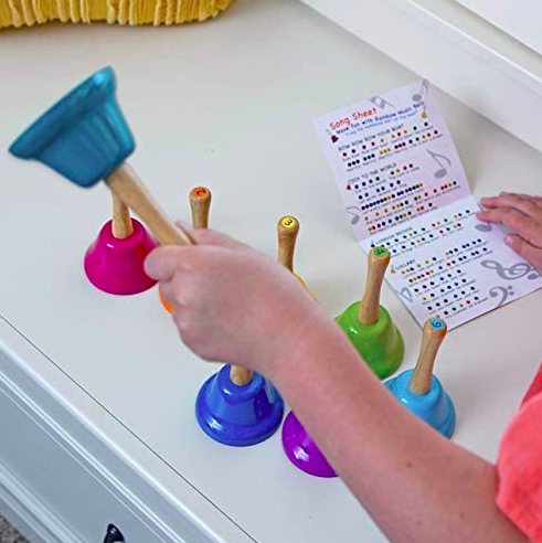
### The green hand bell — how long is it? (in feet)
approximately 0.4 feet

### Please tell me the depth of the green hand bell as seen from the camera. (in feet)
approximately 4.8 feet

